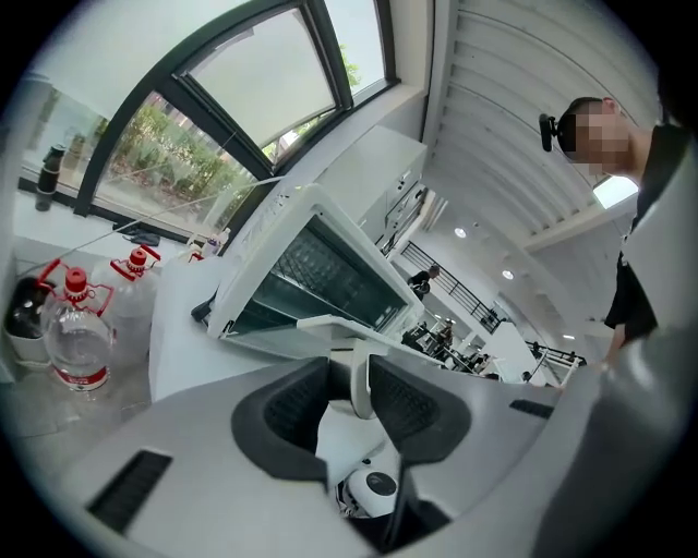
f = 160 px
Q: Say which is nearer to the lens: point (x=431, y=187) or point (x=344, y=135).
(A) point (x=431, y=187)
(B) point (x=344, y=135)
A: (B)
Q: What's the z-distance of point (x=399, y=209) from the camera?
(A) 59.4 centimeters
(B) 87.4 centimeters
(C) 128.6 centimeters
A: (C)
Q: Measure the straight-line distance from point (x=431, y=187) to point (x=243, y=194).
(A) 237.2 centimeters
(B) 146.8 centimeters
A: (A)
Q: Camera-to-point (x=395, y=194) range?
(A) 100.8 centimeters
(B) 186.0 centimeters
(C) 54.6 centimeters
A: (A)
